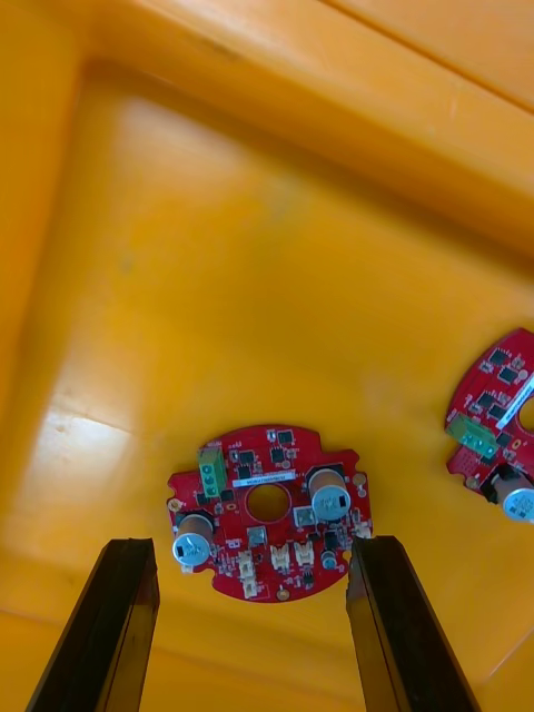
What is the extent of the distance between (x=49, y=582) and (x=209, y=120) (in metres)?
0.23

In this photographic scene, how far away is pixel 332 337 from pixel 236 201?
2.55 inches

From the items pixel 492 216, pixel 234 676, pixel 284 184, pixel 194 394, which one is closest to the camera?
pixel 492 216

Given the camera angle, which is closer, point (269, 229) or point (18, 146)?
point (18, 146)

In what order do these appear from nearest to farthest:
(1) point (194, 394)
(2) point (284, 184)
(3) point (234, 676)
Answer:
(2) point (284, 184) → (1) point (194, 394) → (3) point (234, 676)

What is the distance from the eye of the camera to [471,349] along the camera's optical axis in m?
0.18

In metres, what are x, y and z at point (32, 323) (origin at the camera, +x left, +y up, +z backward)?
(0.090, 0.009, -0.174)

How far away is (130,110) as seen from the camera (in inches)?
5.83

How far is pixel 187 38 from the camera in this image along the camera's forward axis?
0.09 metres

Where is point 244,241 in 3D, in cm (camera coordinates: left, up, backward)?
(0.5, 3.9, -16.4)

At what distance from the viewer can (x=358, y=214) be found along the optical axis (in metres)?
0.16

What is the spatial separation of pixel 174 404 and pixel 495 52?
15.6 cm

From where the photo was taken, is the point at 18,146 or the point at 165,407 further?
the point at 165,407

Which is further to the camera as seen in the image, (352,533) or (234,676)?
(234,676)

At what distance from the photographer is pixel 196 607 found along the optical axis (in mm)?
233

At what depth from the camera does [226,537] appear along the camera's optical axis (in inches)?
7.91

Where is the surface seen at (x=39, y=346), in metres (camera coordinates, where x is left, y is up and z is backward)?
(0.089, -0.001, -0.178)

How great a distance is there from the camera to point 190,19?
0.09 meters

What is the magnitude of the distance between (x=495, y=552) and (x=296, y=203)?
0.659 feet

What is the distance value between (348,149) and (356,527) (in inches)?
6.24

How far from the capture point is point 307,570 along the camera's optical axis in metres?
0.20

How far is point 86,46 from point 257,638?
0.28 m

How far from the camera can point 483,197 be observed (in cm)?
11.3
